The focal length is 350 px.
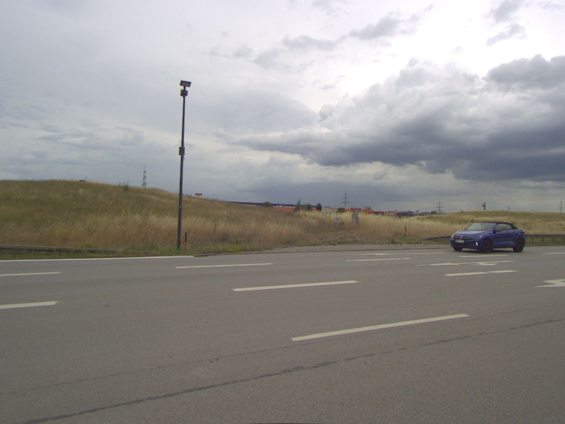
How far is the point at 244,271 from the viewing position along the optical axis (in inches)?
357

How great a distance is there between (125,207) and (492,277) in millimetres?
23835

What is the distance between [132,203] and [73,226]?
11608 mm

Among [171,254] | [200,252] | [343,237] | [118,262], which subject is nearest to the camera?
[118,262]

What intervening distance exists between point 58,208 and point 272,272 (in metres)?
18.4

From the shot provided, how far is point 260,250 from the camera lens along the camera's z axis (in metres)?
15.0

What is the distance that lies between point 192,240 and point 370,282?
11993mm

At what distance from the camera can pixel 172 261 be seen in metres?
10.8

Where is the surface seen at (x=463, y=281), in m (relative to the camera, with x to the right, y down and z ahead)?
(4.31, 1.59, 8.23)

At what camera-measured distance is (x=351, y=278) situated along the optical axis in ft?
27.4

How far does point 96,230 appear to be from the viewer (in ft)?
57.1

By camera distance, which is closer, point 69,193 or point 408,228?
point 408,228

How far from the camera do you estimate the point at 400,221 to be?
3060 centimetres

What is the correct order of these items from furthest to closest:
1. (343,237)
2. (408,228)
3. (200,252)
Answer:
(408,228)
(343,237)
(200,252)

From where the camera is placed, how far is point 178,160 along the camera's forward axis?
15078 millimetres

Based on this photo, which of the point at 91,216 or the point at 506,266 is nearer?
the point at 506,266

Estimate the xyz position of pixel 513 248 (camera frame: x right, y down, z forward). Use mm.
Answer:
(12283, 1849, 18304)

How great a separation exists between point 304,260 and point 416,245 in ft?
33.6

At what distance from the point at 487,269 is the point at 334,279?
5.26m

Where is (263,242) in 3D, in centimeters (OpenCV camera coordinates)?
(-88, 139, 1672)

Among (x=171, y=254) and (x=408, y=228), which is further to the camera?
(x=408, y=228)

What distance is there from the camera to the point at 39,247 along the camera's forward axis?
12577 mm

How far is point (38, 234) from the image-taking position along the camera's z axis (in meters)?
16.5
